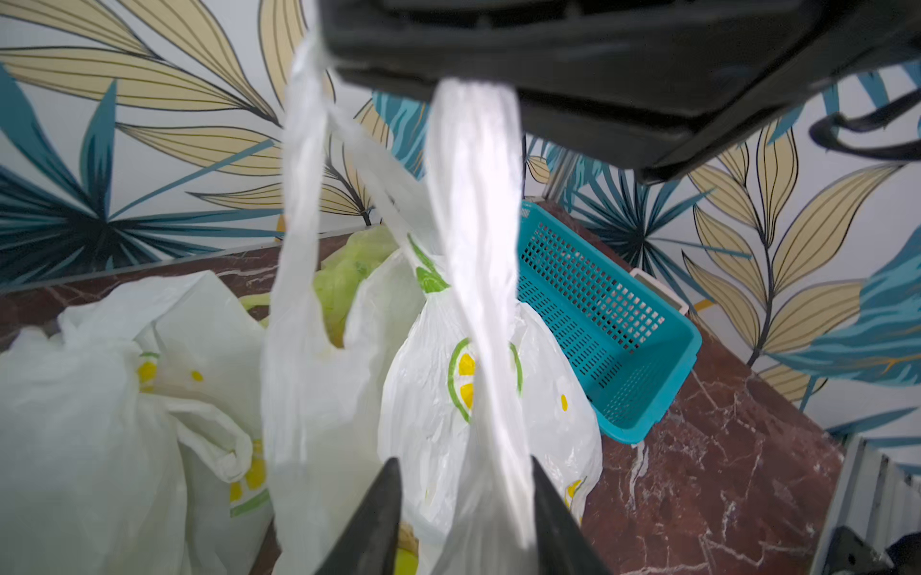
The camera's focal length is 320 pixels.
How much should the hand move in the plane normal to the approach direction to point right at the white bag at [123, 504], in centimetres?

left by 21.2 centimetres, down by 11.8 centimetres

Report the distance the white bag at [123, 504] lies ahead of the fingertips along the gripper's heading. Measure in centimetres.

6.0 centimetres

